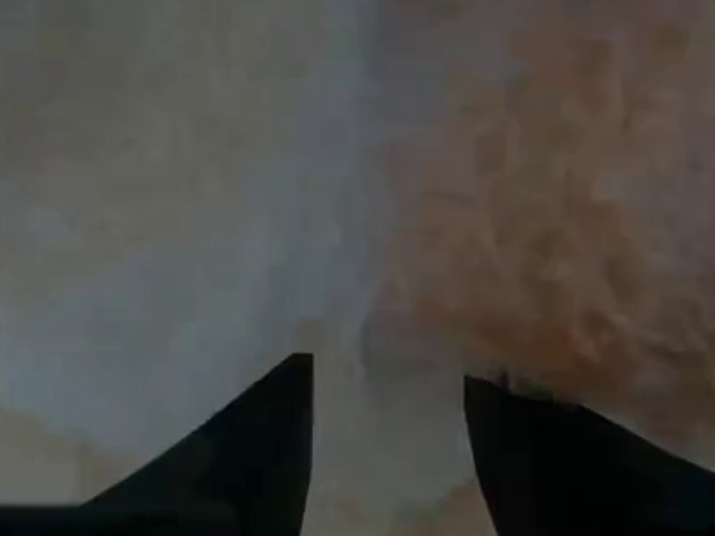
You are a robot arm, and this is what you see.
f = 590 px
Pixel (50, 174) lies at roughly 17 cm from the camera.
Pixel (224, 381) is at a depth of 16 cm.
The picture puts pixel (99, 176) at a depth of 17 cm.
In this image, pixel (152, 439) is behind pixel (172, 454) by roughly 9 cm.
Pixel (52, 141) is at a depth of 17 cm.
